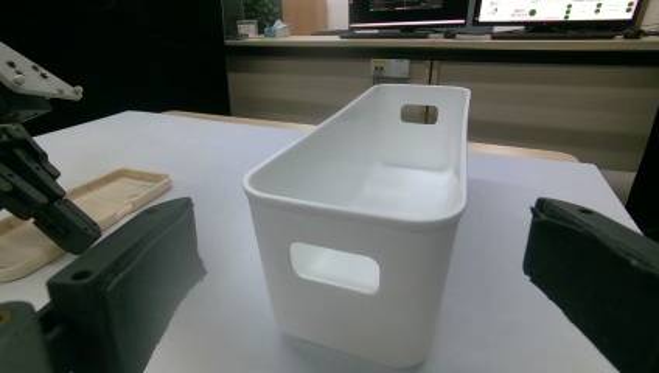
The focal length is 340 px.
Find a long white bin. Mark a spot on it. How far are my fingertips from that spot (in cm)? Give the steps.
Where the fingertips would meet: at (355, 211), depth ≈ 11.2 cm
Long white bin: at (358, 193), depth ≈ 34.2 cm
Ahead = object depth − fingertip depth = 34.2 − 11.2 = 23.0 cm
Right of the fingertips ≈ 2.1 cm
Down from the fingertips ≈ -0.1 cm
Distance = √(ahead² + right² + down²) = √(23.0² + 2.1² + (-0.1)²) = 23.1 cm
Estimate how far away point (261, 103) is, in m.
1.798
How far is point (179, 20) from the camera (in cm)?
140.0
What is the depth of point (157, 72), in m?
1.495
